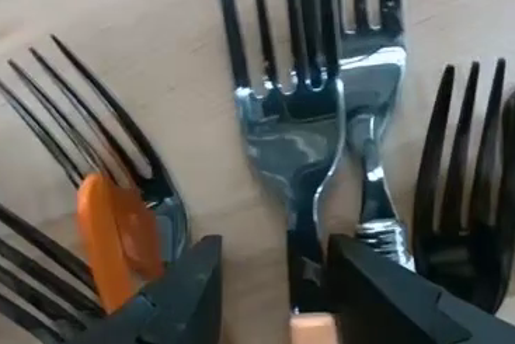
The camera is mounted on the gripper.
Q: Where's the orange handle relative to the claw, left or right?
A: Left.
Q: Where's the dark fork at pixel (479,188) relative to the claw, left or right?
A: Right.
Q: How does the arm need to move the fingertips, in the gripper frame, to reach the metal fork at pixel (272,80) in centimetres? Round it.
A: 0 cm left, 4 cm up and 1 cm forward in the gripper frame.
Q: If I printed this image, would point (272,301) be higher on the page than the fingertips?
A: No.
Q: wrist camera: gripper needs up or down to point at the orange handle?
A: Should be up.
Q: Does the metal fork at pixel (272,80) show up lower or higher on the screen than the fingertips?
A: The metal fork at pixel (272,80) is higher in the shot.
